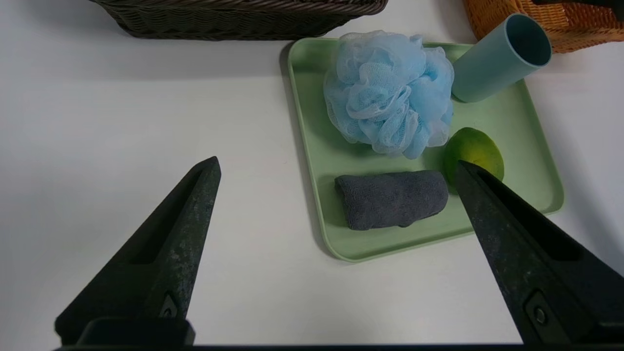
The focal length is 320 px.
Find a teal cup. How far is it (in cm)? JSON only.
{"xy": [512, 52], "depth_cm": 34.7}
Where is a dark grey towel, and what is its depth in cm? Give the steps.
Location: (391, 199)
Opposite edges: (390, 173), (393, 226)
Size in the image = sqrt((393 - 390)**2 + (226 - 173)**2) = 53 px
Actual size ~ 5.6 cm
Depth = focal length * actual size / size in the image = 320 * 5.6 / 53 = 33.8 cm
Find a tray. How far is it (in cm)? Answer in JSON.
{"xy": [503, 116], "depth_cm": 46.7}
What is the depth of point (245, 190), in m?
0.322
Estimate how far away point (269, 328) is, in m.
0.294
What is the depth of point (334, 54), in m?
0.343
